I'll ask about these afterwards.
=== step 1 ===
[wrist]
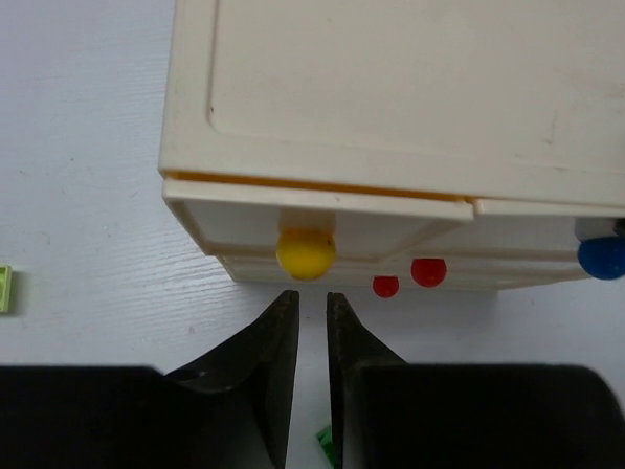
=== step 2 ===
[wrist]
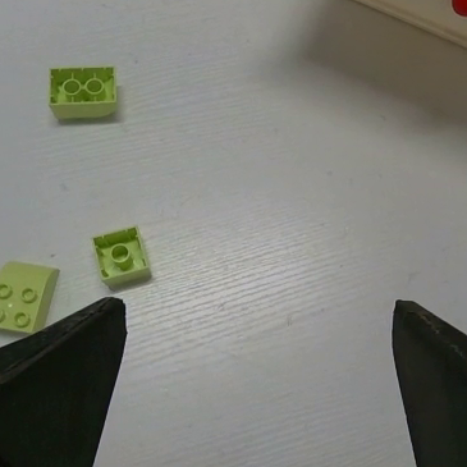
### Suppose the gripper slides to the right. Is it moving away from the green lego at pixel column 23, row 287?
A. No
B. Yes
B.

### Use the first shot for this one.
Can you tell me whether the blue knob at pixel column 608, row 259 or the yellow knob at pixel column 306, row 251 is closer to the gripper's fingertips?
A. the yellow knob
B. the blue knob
A.

